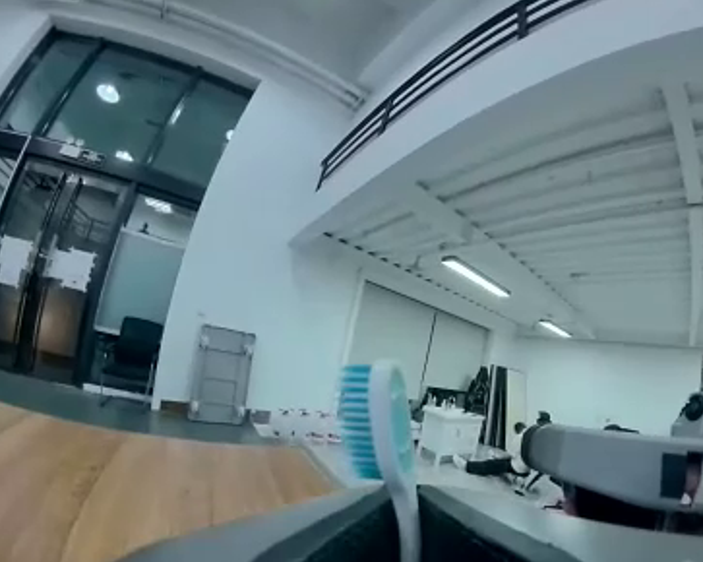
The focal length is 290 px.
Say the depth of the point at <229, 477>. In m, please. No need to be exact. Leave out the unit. 0.6
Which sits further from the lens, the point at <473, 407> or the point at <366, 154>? point at <473, 407>
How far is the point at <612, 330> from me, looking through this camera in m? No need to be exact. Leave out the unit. 4.2
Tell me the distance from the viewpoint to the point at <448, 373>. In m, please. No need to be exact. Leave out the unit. 5.3
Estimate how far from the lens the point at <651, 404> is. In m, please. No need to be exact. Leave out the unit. 3.3
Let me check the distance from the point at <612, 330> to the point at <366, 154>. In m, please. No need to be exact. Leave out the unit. 5.4
